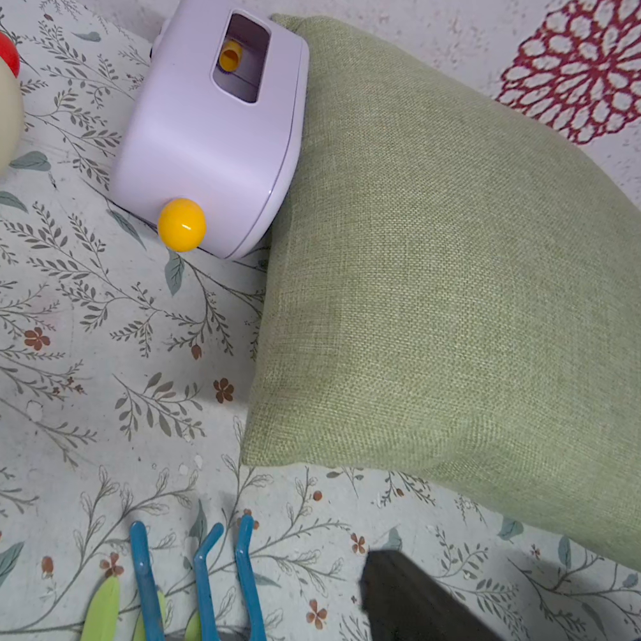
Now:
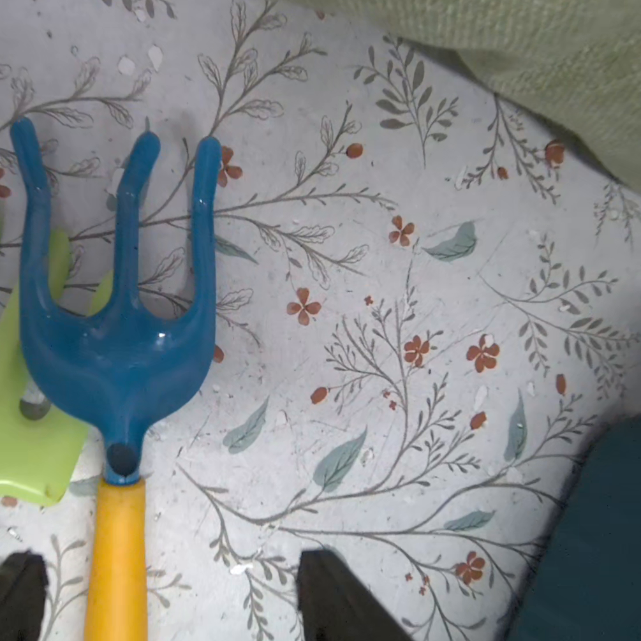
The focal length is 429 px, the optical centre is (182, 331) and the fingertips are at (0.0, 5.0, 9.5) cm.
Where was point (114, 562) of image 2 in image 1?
out of view
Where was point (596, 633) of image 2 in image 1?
out of view
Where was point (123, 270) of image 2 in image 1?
[205, 618]
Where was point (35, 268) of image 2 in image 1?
[153, 631]
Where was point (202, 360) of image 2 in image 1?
out of view
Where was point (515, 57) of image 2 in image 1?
[387, 446]
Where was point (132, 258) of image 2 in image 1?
[209, 606]
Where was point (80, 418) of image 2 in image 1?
out of view
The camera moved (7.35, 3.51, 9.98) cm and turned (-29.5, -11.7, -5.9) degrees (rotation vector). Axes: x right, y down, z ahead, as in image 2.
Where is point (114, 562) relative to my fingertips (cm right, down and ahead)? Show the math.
In image 1: out of view, so can't triangulate
Depth ≈ 14.4 cm
Right of the camera ≈ -2.3 cm
Down from the camera ≈ 7.3 cm
Offset = (right, down, depth) - fingertips = (-2.3, 7.3, 14.4) - (0.0, 5.0, 9.5) = (-2.3, 2.3, 4.9) cm
Between the fingers? no
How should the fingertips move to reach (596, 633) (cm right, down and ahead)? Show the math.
In image 1: out of view, so can't triangulate
Depth ≈ 17.1 cm
Right of the camera ≈ 16.6 cm
Down from the camera ≈ 11.3 cm
Offset = (right, down, depth) - fingertips = (16.6, 11.3, 17.1) - (0.0, 5.0, 9.5) = (16.6, 6.3, 7.6) cm
Between the fingers? no
